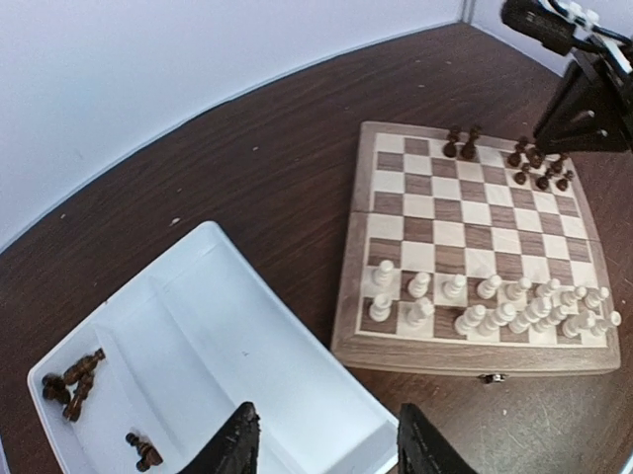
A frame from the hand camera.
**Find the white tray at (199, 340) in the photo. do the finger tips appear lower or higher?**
lower

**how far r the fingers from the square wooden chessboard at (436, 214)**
26.3 cm

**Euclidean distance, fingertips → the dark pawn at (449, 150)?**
33.3 cm

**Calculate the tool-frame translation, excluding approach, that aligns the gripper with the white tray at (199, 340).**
12.1 cm left and 11.3 cm down

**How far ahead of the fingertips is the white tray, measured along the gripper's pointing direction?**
16.3 cm

